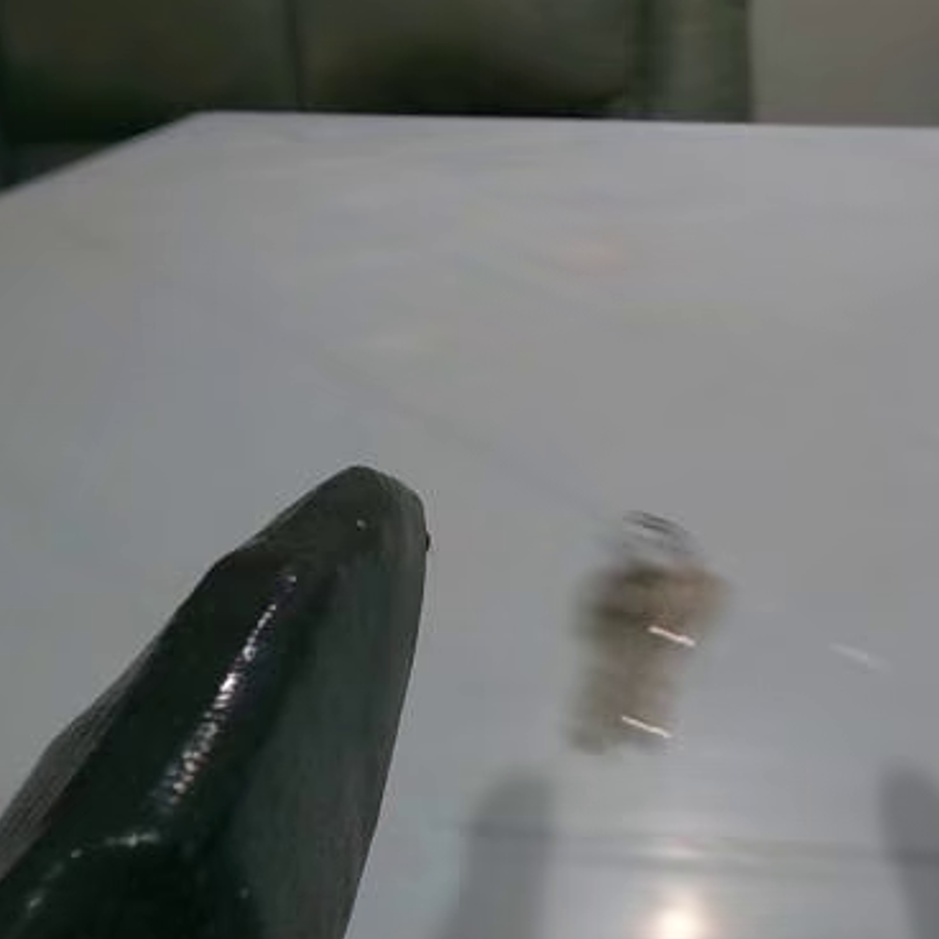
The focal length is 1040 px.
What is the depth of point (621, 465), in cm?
33.6
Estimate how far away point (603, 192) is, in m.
0.796
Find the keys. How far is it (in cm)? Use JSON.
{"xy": [644, 651], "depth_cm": 24.7}
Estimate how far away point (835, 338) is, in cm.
43.5
